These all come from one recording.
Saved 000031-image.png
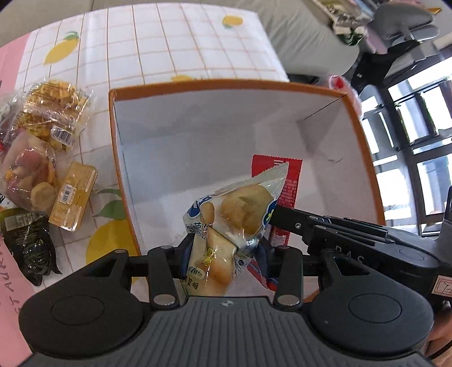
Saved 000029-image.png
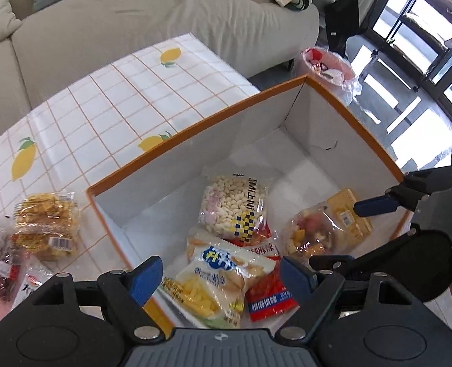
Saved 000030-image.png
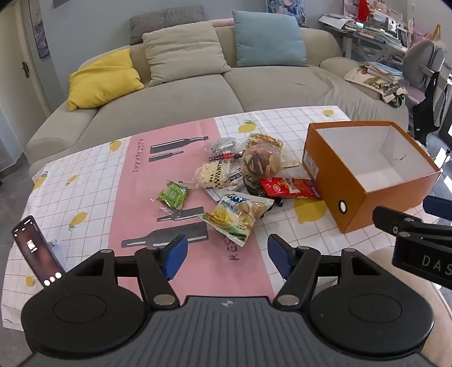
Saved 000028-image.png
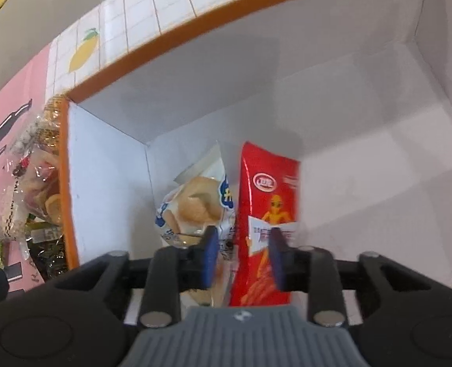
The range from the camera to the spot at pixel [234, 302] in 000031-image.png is 6.0 centimetres.
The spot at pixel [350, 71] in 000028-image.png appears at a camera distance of 23.4 centimetres.
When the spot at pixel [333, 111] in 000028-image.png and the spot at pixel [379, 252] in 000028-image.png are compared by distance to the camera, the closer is the spot at pixel [379, 252] in 000028-image.png.
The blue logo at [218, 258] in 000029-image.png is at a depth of 23.4 centimetres.
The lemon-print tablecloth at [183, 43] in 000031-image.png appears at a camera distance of 28.3 centimetres.
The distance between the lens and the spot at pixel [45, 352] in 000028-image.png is 4.3 centimetres.
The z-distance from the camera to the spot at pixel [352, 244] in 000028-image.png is 21.1 centimetres.
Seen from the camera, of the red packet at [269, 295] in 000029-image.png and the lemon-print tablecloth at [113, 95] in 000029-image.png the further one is the lemon-print tablecloth.
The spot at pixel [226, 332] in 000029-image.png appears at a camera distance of 5.8 centimetres.
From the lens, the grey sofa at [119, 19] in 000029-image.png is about 47.7 centimetres away.
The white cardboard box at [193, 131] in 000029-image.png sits 22.8 centimetres from the camera.
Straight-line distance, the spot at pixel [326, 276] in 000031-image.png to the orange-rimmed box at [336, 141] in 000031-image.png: 26.6 centimetres.
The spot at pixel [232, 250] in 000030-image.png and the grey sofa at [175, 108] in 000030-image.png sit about 62.0 centimetres from each other.
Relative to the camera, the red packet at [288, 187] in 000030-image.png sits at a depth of 40.7 centimetres.
